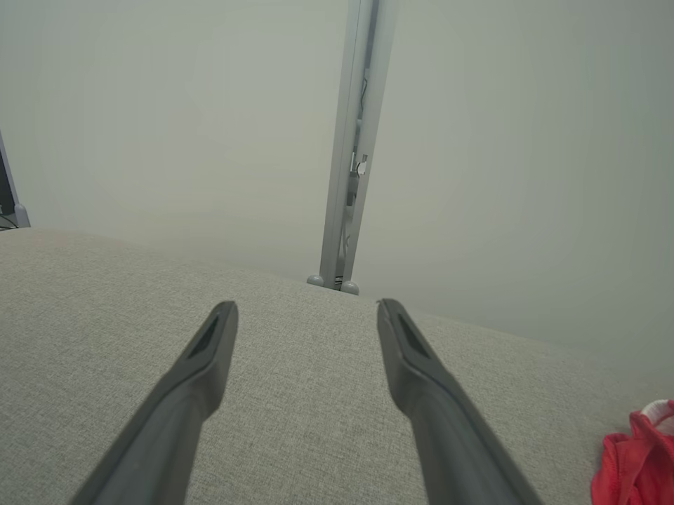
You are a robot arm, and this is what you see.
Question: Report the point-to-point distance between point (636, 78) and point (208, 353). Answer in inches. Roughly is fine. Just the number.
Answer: 26

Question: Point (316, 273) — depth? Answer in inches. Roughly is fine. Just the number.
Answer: 30

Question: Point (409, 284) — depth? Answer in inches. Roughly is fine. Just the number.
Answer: 28

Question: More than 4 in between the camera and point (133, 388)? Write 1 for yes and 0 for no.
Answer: 1

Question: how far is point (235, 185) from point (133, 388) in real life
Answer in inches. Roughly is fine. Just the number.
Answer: 22

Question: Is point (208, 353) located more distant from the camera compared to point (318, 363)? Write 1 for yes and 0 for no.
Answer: 0

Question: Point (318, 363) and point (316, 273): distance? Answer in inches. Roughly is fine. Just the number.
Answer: 18

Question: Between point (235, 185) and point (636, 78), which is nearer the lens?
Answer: point (636, 78)

